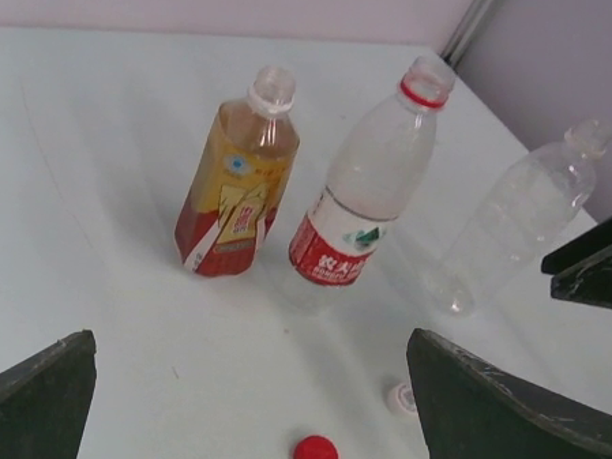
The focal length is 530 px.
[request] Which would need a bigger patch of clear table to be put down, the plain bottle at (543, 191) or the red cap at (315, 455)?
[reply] the plain bottle
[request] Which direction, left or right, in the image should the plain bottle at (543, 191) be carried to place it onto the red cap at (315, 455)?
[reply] left
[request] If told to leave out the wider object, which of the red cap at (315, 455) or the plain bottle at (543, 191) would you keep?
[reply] the red cap
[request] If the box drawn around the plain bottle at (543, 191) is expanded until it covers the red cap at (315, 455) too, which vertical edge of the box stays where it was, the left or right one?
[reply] right
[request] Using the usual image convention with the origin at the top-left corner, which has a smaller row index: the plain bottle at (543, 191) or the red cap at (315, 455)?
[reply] the plain bottle
